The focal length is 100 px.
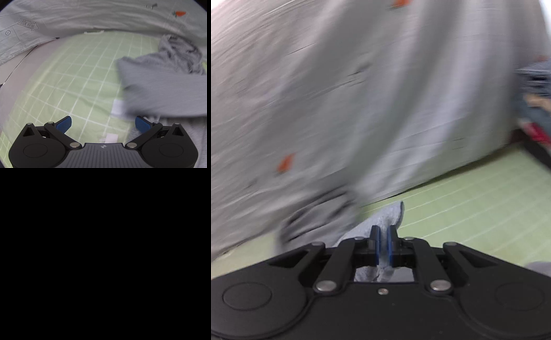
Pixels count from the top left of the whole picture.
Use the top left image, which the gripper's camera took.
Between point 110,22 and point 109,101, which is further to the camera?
point 110,22

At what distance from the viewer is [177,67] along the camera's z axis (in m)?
0.214

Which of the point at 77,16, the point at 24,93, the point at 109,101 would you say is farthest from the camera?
the point at 77,16

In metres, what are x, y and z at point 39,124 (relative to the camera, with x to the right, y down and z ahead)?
(-0.141, 0.069, 0.172)

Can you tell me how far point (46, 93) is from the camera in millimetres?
216

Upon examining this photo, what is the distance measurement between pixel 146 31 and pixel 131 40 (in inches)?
4.38

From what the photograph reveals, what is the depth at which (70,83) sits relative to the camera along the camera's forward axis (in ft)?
0.742

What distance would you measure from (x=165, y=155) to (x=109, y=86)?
18.1cm

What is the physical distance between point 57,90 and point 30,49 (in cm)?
43.1

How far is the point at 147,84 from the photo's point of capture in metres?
0.191

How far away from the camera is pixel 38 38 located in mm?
369

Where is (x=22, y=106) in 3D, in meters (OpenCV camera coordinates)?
(-0.231, 0.037, 0.201)

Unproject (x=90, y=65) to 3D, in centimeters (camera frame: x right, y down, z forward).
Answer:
(-3.3, -7.7, 25.6)

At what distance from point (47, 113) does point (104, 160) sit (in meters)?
0.187

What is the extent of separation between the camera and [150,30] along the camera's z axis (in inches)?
12.82

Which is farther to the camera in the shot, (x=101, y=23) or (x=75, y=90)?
(x=101, y=23)

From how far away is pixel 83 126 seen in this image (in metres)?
0.166

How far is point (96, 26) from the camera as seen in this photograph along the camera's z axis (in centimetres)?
37.5

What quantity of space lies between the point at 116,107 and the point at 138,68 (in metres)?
0.118

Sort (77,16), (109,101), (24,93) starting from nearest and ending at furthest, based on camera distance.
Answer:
(109,101)
(24,93)
(77,16)

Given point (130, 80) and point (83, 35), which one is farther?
point (83, 35)

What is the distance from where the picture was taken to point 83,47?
31.6 centimetres

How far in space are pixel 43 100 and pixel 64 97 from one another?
0.060m
